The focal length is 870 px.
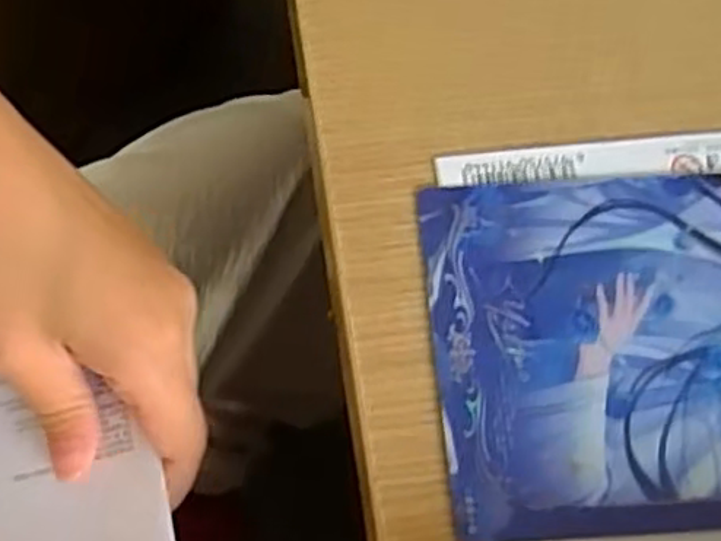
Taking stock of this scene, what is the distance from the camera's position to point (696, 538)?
245 millimetres

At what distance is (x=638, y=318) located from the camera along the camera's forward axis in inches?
10.50

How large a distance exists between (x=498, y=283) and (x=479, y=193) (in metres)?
0.030

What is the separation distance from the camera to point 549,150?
285 mm

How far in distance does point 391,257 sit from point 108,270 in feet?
0.282

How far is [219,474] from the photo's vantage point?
772mm

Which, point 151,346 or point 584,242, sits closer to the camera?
point 151,346

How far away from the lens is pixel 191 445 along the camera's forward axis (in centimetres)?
25.7

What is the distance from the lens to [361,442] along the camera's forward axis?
9.78 inches

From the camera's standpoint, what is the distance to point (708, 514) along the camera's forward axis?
0.814 ft

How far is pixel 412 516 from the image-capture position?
0.794 feet

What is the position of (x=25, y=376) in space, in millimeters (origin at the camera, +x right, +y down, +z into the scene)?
(-99, 32, 246)

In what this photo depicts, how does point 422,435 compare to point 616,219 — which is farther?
point 616,219

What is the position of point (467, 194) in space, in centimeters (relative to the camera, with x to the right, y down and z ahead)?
(3.3, -2.3, 27.7)

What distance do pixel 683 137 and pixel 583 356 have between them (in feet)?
0.277

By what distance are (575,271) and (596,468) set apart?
60 millimetres

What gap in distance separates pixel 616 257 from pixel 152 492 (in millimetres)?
159

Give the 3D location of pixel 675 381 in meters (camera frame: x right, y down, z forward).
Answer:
(0.091, 0.033, 0.261)

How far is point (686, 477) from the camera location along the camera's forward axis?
0.251m

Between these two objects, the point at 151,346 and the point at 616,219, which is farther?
the point at 616,219

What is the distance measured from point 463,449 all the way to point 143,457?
0.317 feet
